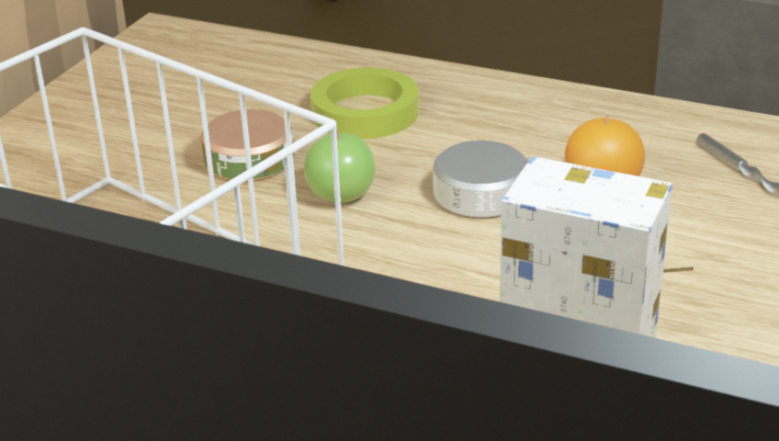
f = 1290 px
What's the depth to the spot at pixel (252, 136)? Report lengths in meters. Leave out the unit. 1.186
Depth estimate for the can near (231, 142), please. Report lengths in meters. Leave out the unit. 1.177
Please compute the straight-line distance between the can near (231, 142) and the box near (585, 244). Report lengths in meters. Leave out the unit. 0.443
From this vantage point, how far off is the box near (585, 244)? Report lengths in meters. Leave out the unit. 0.838
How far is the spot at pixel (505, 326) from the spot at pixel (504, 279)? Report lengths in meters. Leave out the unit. 0.433
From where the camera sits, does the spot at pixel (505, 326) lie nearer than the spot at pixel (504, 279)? Yes
